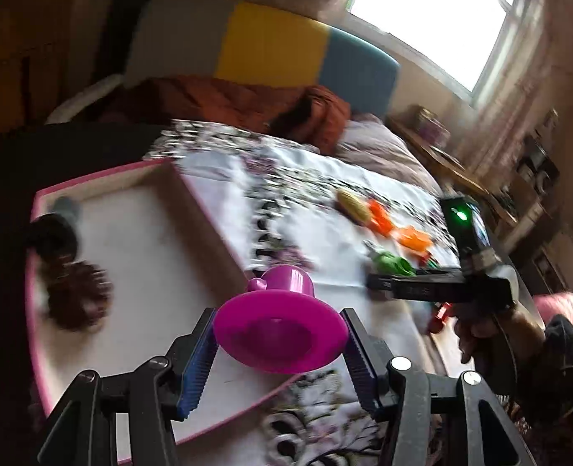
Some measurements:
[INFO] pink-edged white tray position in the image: [200, 211]
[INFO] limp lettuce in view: 0
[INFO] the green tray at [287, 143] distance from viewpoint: not visible
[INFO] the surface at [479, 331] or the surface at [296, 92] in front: the surface at [479, 331]
